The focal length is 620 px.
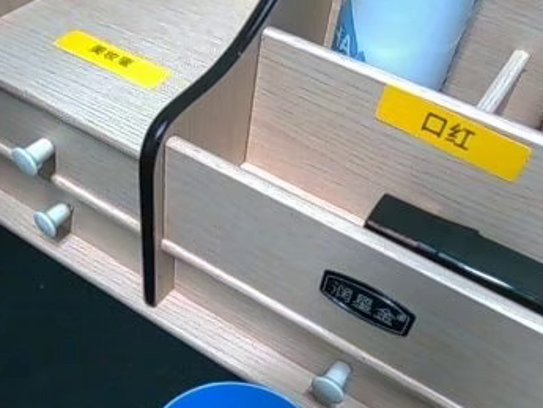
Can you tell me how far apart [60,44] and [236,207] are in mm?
109

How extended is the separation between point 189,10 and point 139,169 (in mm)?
105

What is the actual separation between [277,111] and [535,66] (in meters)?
0.097

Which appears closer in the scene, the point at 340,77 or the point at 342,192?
the point at 340,77

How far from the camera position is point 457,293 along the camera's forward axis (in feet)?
0.557

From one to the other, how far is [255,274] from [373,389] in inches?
2.37

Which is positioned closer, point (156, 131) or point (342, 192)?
point (156, 131)

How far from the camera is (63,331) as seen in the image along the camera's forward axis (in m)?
0.244

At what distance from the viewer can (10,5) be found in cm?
25.8

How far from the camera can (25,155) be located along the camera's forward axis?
227 millimetres

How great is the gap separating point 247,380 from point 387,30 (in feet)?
0.446

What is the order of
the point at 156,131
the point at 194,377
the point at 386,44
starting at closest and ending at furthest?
the point at 156,131 < the point at 386,44 < the point at 194,377

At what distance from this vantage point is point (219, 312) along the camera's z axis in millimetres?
249

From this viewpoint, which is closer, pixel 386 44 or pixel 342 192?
pixel 386 44

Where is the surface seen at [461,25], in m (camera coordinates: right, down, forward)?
(0.062, -0.058, 0.218)

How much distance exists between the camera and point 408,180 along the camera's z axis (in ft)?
0.746

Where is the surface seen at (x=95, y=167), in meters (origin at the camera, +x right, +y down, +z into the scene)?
(-0.066, -0.014, 0.228)

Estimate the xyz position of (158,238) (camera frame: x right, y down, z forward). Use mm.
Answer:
(-42, 13, 226)

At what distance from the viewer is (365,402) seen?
230 millimetres

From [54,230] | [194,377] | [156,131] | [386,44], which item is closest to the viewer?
[156,131]

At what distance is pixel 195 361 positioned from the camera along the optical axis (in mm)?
243

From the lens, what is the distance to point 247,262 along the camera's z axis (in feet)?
0.691

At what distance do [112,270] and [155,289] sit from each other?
0.102 ft
